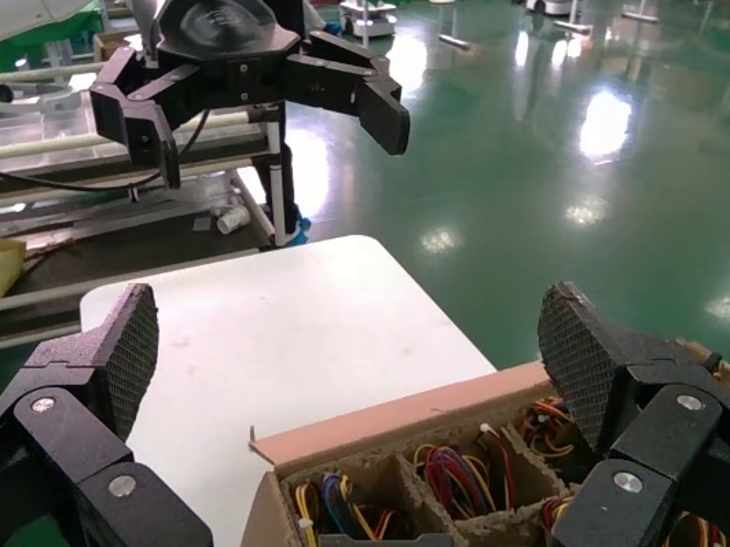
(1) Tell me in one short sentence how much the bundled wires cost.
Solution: The photo doesn't show how much the wires cost.
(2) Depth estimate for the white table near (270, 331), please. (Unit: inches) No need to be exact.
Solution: about 37 inches
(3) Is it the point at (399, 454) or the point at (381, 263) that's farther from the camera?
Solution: the point at (381, 263)
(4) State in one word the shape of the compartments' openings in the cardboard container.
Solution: Rectangular
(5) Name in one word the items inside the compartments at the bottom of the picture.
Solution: Wires
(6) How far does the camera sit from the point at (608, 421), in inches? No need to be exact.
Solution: about 5 inches
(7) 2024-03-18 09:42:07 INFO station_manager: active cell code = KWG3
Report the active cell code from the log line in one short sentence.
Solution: The active cell code is KWG3.
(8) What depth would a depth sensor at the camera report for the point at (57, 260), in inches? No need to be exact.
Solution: about 60 inches
